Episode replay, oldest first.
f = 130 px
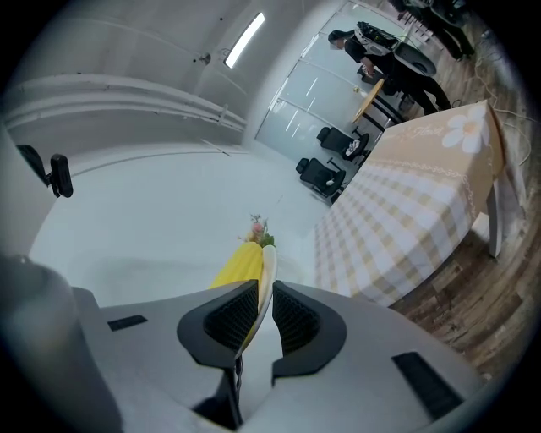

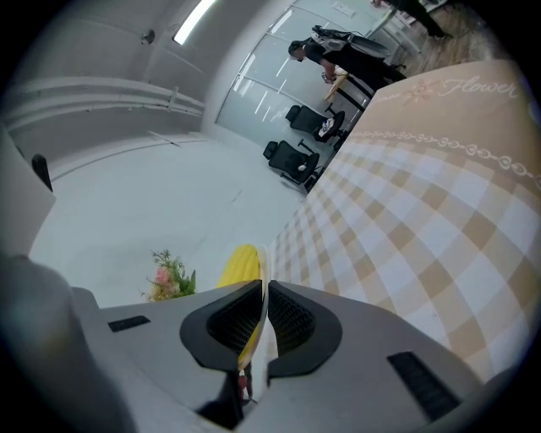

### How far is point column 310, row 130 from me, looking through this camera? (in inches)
72.4

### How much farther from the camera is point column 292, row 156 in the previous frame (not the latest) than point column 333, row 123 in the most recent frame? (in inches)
44.4

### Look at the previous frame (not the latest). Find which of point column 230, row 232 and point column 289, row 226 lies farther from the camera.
point column 289, row 226

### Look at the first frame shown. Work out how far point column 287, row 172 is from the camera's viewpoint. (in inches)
109.9

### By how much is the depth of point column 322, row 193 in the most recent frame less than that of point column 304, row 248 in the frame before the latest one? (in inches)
15.6

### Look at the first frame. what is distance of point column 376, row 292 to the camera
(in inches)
9.2

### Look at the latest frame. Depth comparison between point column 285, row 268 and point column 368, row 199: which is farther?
point column 285, row 268

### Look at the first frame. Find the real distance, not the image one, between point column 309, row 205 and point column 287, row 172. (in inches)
56.3

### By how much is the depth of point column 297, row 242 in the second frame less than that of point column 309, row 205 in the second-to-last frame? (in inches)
49.7

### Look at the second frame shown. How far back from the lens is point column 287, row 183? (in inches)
84.5

